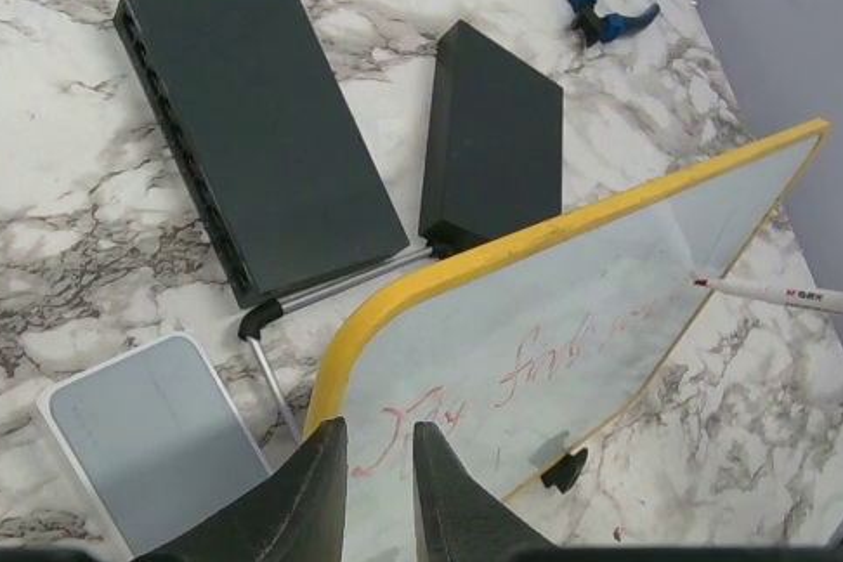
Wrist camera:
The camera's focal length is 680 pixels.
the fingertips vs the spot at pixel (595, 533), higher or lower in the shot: Higher
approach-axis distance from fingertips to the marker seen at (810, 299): 4.9 inches
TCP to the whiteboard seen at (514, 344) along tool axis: 2.2 inches
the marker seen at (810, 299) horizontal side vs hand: Right
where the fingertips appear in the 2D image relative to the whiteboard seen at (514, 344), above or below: Below
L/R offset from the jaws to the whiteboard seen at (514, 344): Right 1.5 inches
